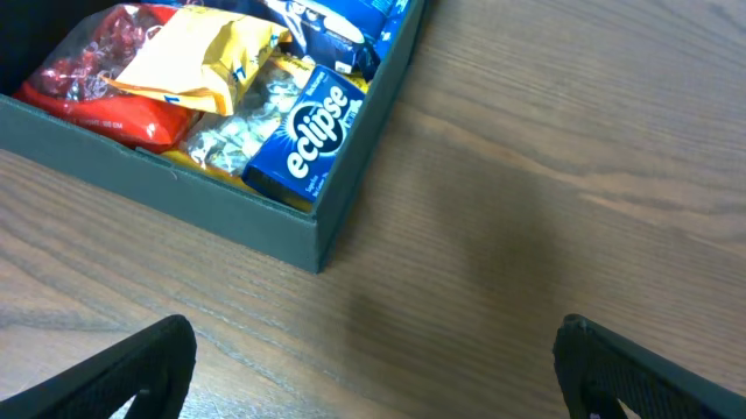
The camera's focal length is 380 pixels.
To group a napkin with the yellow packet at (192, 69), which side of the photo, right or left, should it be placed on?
left
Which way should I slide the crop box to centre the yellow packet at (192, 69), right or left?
left
